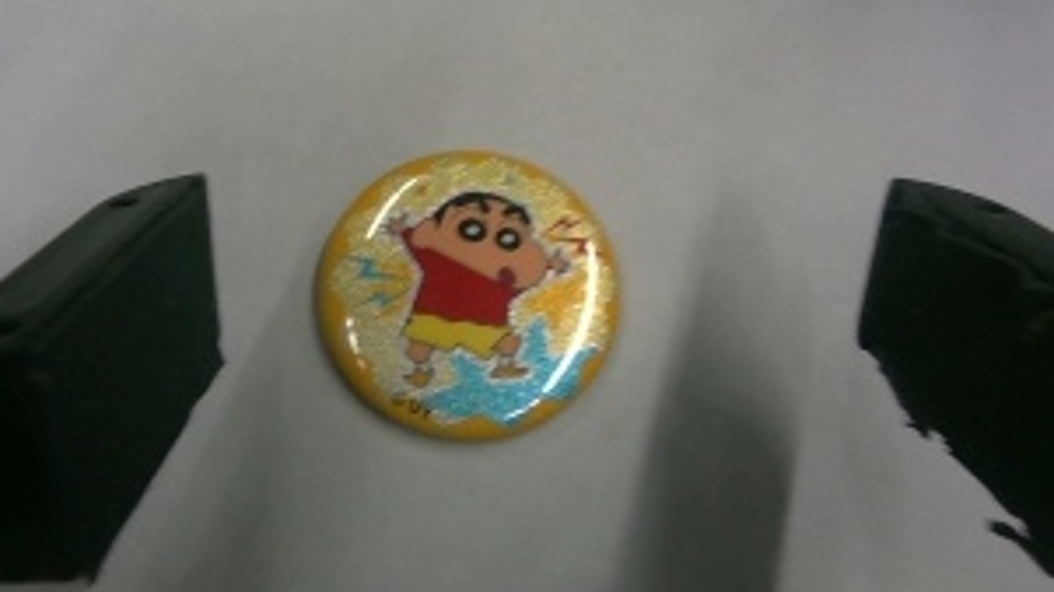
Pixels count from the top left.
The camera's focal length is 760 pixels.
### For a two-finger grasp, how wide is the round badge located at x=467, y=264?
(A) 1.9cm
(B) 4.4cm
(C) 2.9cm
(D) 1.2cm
B

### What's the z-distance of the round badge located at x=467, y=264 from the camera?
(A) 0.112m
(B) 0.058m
A

